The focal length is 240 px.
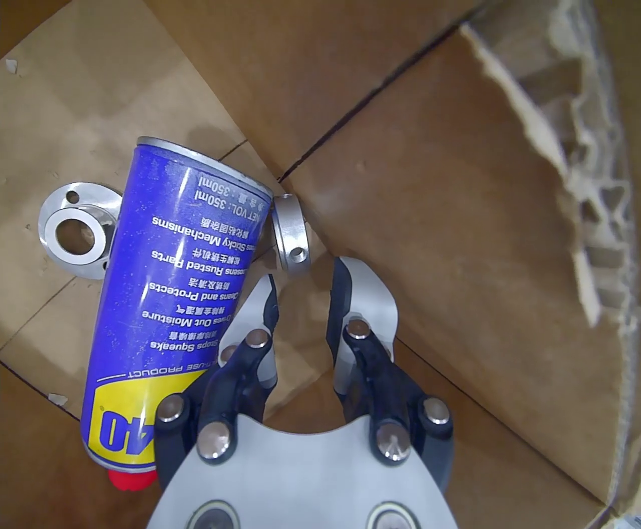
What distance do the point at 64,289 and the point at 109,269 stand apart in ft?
0.255

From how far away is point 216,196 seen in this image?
0.319 feet

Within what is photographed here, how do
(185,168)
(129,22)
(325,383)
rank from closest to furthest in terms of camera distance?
(185,168) < (129,22) < (325,383)

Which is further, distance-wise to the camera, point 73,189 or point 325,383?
point 325,383

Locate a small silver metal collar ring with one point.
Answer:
(290, 236)

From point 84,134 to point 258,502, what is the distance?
0.187m

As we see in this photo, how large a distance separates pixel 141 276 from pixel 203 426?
0.067 metres

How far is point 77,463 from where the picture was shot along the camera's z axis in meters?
0.148

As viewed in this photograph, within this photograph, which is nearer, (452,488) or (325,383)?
(452,488)

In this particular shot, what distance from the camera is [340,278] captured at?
0.109 m

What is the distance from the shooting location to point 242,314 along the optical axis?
0.097 metres

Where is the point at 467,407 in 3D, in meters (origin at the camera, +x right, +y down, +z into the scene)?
(0.080, 0.078, 0.127)

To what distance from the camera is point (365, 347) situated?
79mm

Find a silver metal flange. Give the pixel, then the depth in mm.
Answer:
(74, 230), 132 mm

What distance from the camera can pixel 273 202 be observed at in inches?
5.02

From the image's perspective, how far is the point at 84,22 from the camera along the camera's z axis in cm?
11.3

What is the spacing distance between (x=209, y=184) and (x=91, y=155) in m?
0.098

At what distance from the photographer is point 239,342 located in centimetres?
8.6

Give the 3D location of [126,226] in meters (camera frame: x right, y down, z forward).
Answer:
(-0.078, -0.014, 0.097)
